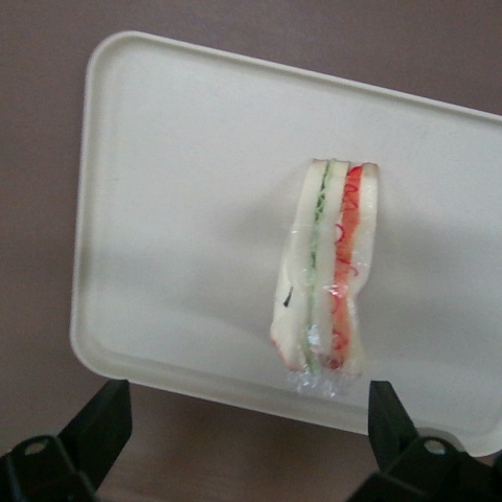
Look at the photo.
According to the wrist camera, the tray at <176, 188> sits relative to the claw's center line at 3 inches up.
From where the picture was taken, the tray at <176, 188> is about 12 inches away.
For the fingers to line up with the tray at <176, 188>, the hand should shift 3 inches to the left.
